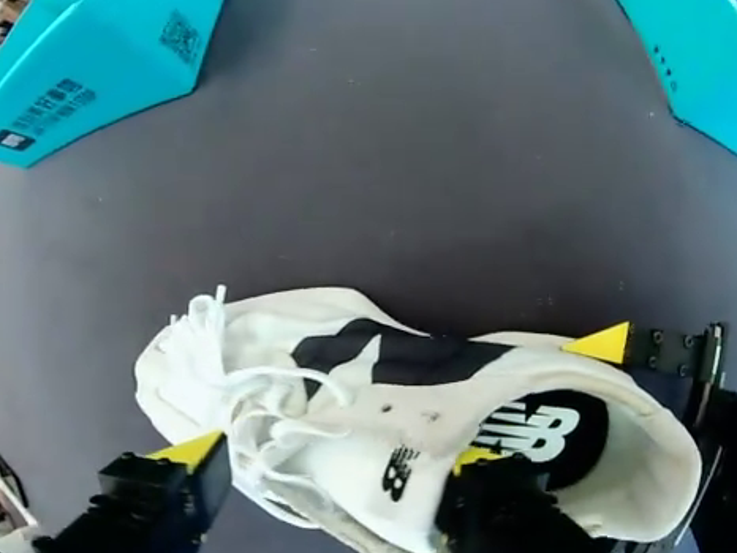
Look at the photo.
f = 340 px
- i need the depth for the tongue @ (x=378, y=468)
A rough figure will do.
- ~0.08 m
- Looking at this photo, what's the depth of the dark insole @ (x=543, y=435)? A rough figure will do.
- ~0.14 m
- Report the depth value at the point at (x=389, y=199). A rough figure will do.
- ~0.20 m
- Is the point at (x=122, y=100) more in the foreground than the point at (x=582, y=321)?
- no
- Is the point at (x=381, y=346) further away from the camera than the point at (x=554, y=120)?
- no
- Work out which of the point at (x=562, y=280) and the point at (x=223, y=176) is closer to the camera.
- the point at (x=562, y=280)
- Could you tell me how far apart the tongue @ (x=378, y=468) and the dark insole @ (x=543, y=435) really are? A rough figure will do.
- ~0.10 m
